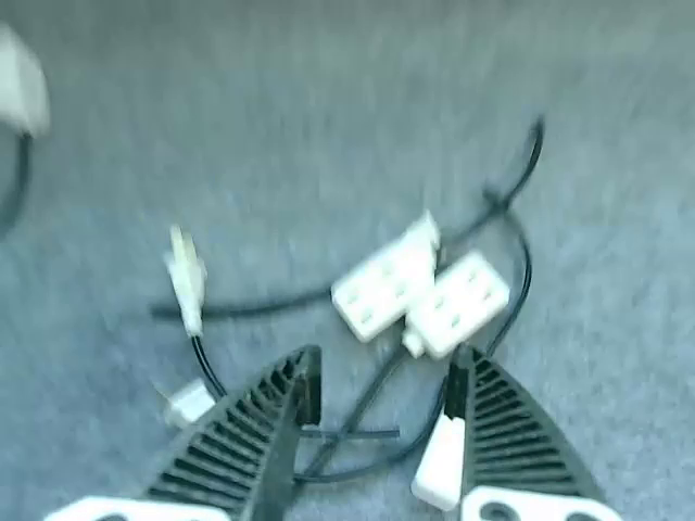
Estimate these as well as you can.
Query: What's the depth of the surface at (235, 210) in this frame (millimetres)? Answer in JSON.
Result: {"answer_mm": 277}
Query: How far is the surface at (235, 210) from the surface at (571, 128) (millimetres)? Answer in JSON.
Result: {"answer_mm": 199}
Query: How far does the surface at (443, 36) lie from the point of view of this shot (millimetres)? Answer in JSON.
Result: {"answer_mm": 307}
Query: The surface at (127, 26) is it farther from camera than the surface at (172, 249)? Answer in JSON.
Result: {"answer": true}
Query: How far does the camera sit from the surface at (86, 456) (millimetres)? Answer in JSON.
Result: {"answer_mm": 238}
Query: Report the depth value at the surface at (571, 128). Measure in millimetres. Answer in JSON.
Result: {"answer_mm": 285}
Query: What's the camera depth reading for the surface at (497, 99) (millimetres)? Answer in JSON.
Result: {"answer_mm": 292}
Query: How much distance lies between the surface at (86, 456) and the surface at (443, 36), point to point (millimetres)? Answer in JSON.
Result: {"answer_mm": 307}
